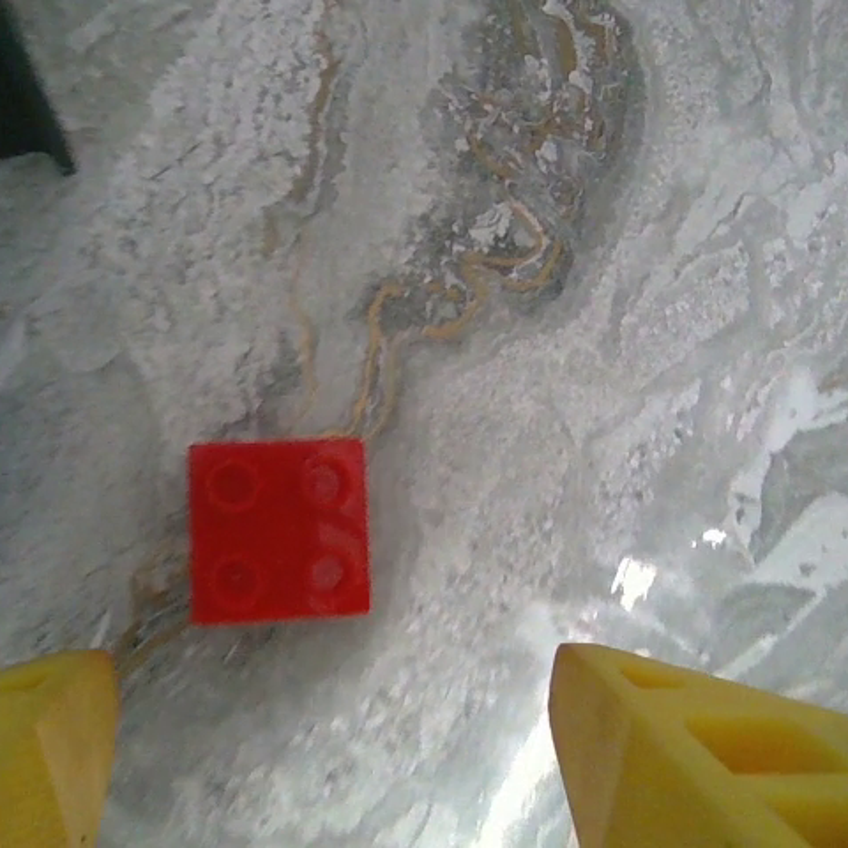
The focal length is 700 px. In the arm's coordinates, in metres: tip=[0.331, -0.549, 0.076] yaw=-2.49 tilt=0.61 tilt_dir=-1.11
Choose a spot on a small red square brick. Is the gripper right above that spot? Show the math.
Small red square brick: at (278, 530)
Going straight down, the gripper lands at: (300, 635)
Offset right in the picture: about -0.006 m
Offset up in the picture: about 0.021 m
Picture right, in the arm's axes = (cos(yaw), sin(yaw)) = (cos(-2.49), sin(-2.49)) = (-0.795, -0.606)
Picture up, in the arm's axes = (-sin(yaw), cos(yaw)) = (0.606, -0.795)
Move = offset right * picture right + offset up * picture up = -0.006 * (-0.795, -0.606) + 0.021 * (0.606, -0.795) = (0.017, -0.013) m
Goal = tip + move = (0.331, -0.549) + (0.017, -0.013) = (0.348, -0.562) m
Distance to move = sqrt(0.017^2 + (-0.013)^2) = 0.021 m
Lined up (within 0.02 m)? 0.021 >= 0.02, so no
